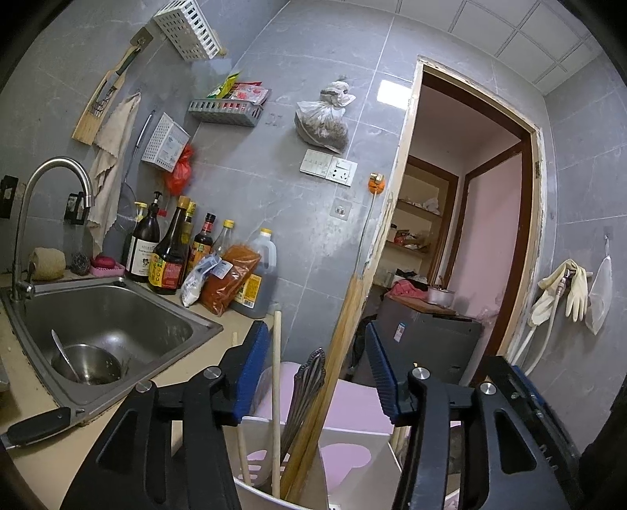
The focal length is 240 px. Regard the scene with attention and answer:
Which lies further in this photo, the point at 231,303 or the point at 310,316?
the point at 310,316

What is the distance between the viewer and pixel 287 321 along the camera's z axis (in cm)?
75.1

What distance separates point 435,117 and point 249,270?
1.913m

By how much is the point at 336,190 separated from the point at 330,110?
267 millimetres

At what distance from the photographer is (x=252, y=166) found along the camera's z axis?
0.745 m

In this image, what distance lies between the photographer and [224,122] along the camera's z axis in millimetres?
729

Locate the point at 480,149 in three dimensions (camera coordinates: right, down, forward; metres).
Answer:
(1.437, -0.999, 1.549)

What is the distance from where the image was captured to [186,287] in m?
0.563

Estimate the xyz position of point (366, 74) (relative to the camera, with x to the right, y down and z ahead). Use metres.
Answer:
(0.205, -0.754, 0.718)

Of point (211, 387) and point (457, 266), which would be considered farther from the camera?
point (457, 266)

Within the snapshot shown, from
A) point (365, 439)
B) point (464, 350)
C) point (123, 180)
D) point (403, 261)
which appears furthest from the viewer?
point (403, 261)

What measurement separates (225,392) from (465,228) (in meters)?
2.082

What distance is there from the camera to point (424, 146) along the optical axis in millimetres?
1904

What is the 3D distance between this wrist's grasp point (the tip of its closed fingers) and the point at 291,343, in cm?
66.6

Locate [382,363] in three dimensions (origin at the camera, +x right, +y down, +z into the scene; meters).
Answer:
(0.029, 0.042, 0.093)

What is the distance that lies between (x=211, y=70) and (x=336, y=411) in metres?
1.103

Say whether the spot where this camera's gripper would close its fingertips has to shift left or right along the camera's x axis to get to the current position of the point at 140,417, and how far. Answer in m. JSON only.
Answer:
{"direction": "left", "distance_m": 0.056}

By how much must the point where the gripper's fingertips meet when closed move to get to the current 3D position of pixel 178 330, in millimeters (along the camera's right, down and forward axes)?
(-316, 119, 350)

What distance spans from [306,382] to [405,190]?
2244mm

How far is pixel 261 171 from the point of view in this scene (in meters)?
0.743

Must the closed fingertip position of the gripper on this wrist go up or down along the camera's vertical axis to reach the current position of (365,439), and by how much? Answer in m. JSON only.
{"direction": "down", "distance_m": 0.093}

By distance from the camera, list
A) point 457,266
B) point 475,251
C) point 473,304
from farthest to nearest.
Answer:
point 457,266 > point 475,251 > point 473,304

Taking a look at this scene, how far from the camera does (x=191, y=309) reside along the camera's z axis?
0.550 meters

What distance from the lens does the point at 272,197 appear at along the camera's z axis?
2.439ft

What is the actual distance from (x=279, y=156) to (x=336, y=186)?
0.714 ft

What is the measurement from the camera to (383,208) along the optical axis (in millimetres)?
737

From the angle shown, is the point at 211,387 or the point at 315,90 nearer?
the point at 211,387
